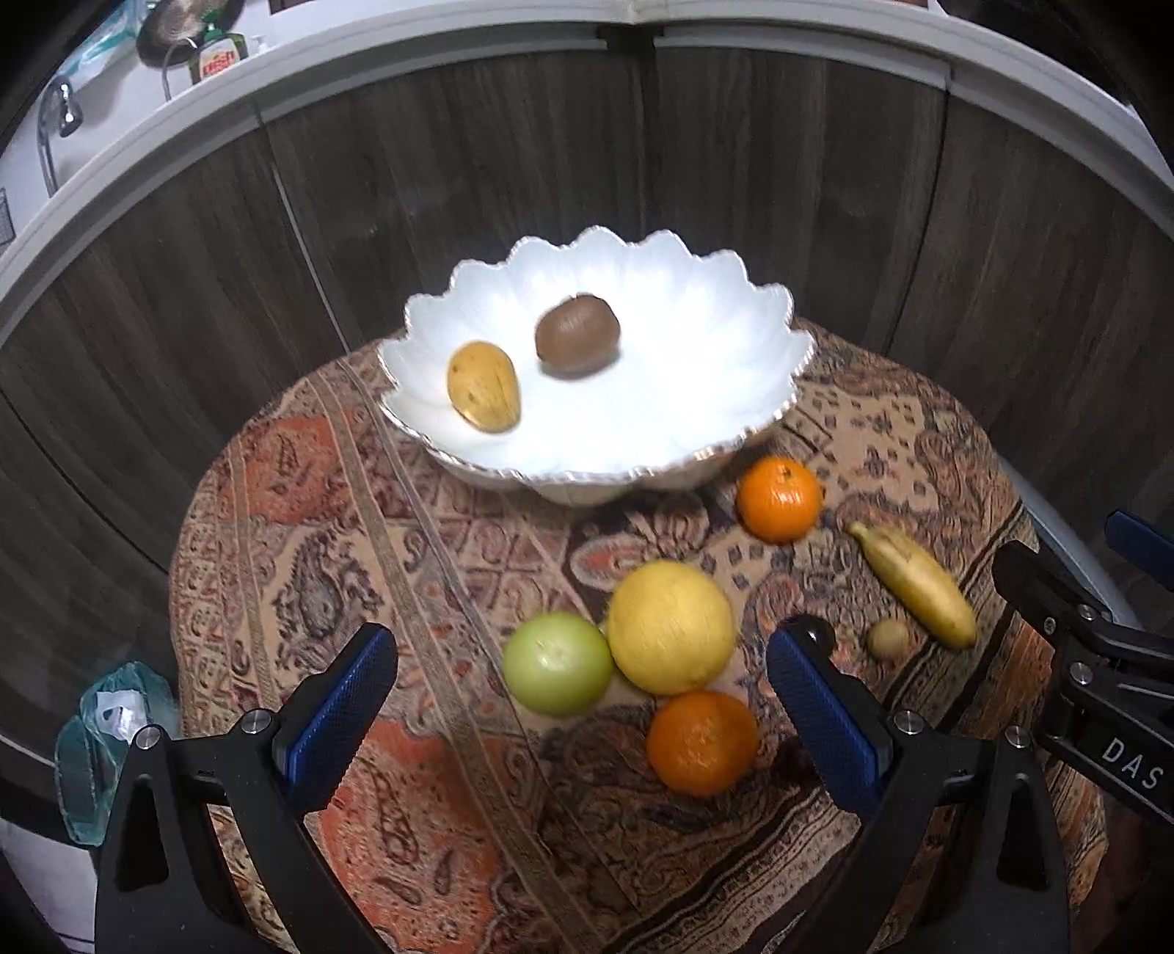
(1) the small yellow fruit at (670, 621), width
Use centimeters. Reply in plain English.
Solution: About 5.2 centimeters.
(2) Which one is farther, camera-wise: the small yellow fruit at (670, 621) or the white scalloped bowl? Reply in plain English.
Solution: The white scalloped bowl, I'd say.
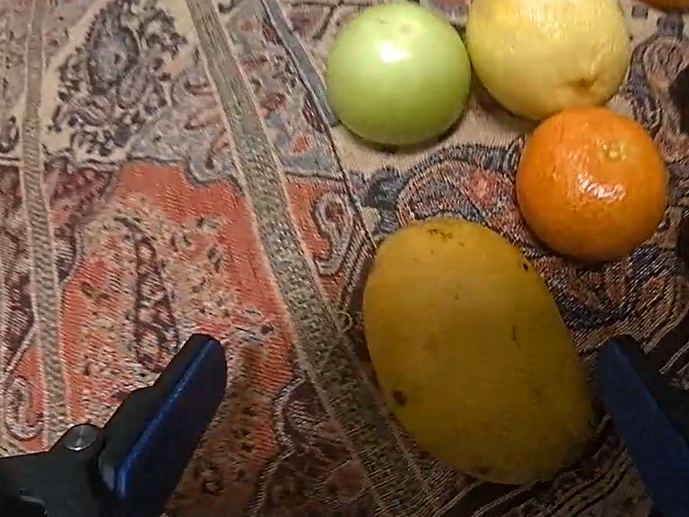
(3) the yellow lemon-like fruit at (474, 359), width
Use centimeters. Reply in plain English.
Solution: About 4.7 centimeters.
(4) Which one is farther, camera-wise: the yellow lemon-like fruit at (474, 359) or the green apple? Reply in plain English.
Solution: The green apple, I'd say.
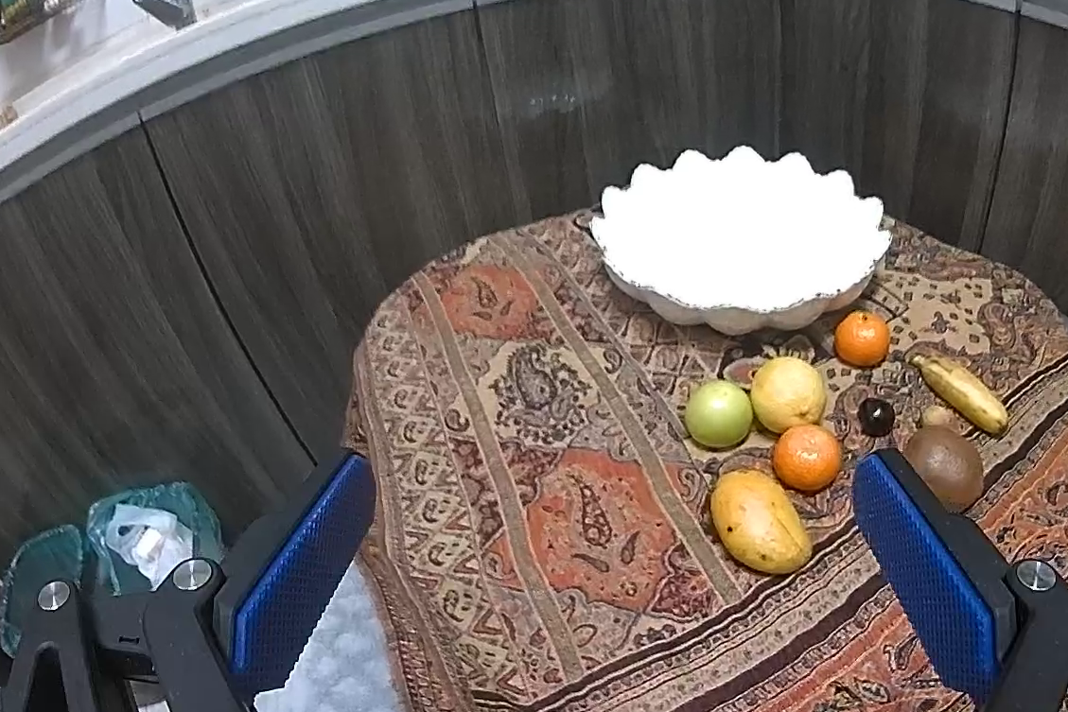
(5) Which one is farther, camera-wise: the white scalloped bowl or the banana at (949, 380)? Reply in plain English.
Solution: The white scalloped bowl, I'd say.
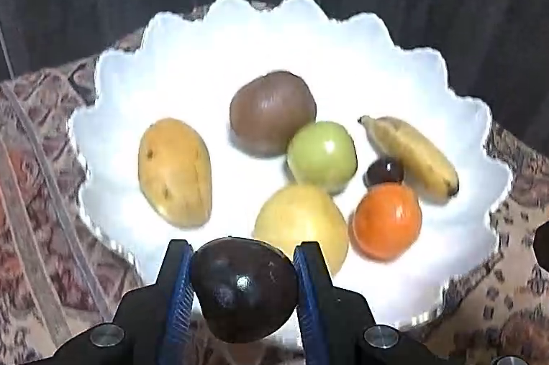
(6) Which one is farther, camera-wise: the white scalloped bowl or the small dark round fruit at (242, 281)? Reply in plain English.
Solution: The white scalloped bowl, I'd say.
